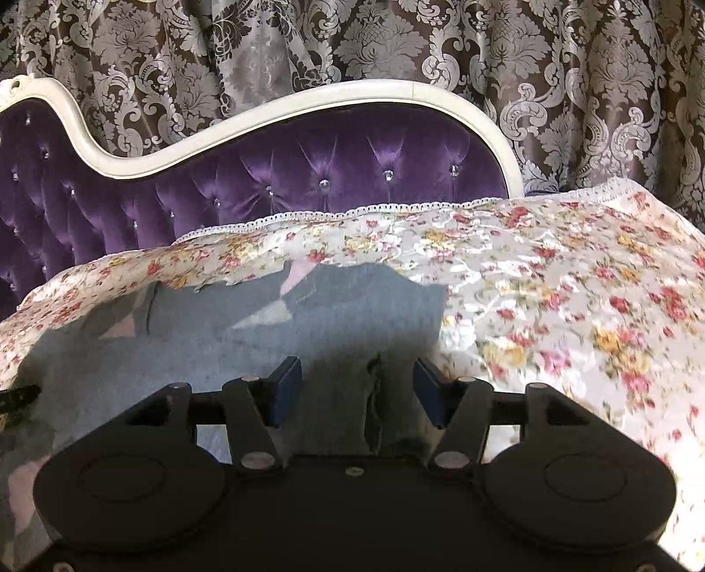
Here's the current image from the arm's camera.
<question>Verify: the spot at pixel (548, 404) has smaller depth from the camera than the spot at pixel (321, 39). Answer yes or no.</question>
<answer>Yes.</answer>
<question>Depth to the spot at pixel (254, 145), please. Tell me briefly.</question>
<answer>Maybe 0.436m.</answer>
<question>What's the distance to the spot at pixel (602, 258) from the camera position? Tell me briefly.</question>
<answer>0.268m, roughly.</answer>
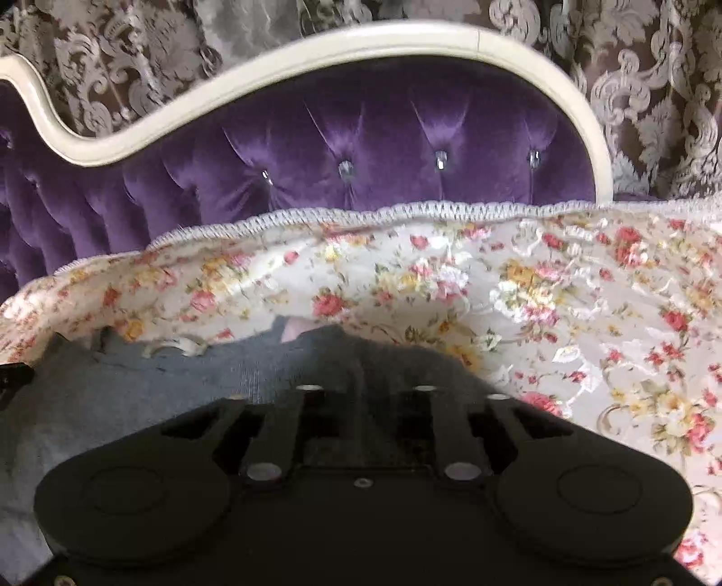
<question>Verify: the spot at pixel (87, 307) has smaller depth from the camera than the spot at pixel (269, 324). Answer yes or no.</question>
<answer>No.</answer>
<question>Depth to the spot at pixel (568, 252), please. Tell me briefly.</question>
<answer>Maybe 0.220m.</answer>
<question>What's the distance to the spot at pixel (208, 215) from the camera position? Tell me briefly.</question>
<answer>0.342m, roughly.</answer>
